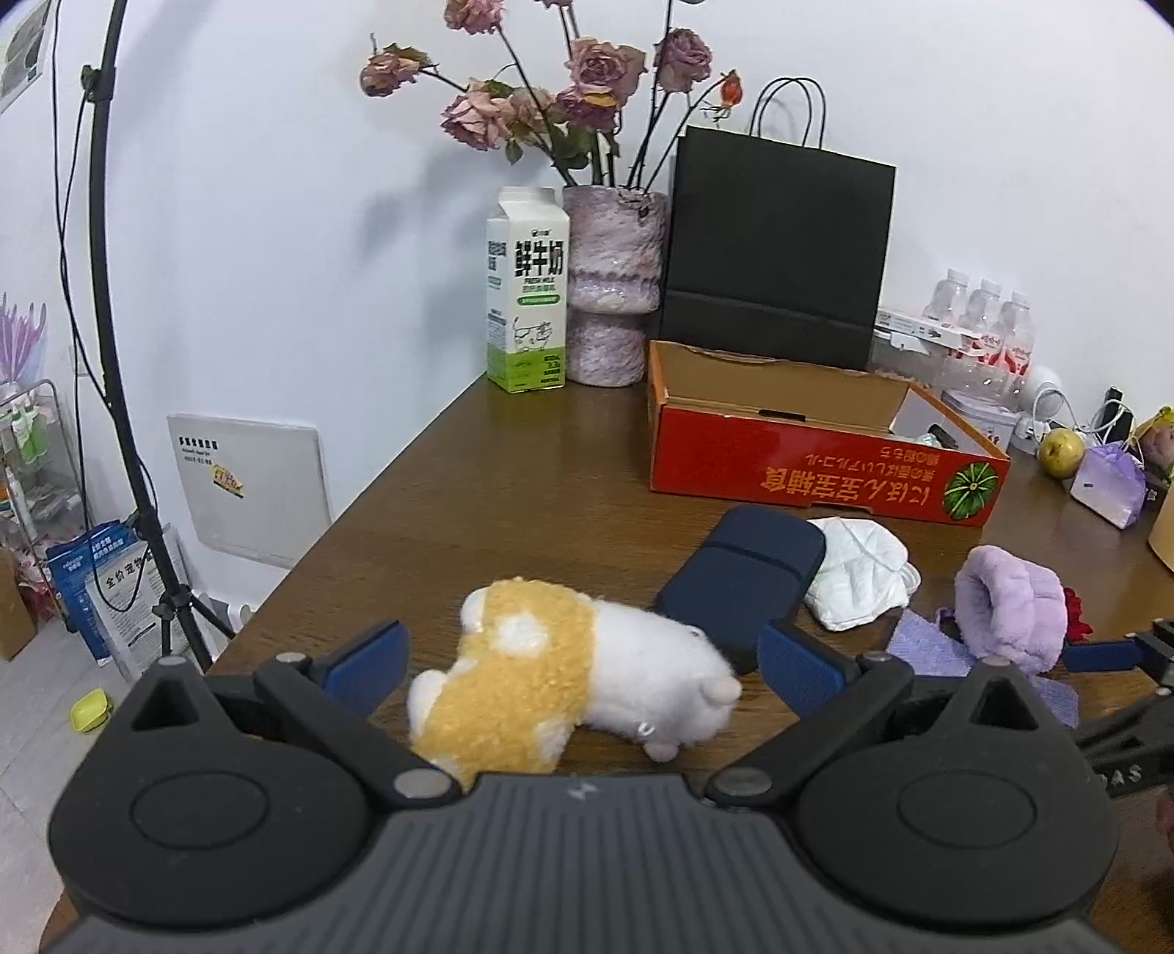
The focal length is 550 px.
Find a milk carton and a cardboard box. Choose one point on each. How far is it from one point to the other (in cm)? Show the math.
Milk carton: pixel (527, 233), depth ~ 54.1 cm
Cardboard box: pixel (739, 428), depth ~ 39.4 cm
Gap across the image ~ 28.9 cm
Depth gap = 54.1 - 39.4 = 14.7 cm
Total distance = sqrt(gap across the image**2 + depth gap**2) = sqrt(28.9**2 + 14.7**2) = 32.4 cm
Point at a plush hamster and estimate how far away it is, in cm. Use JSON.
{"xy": [548, 660], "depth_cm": 19.9}
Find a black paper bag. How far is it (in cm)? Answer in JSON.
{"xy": [780, 230], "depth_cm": 54.6}
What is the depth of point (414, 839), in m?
0.048
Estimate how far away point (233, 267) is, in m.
0.766
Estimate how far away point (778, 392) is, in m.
0.605
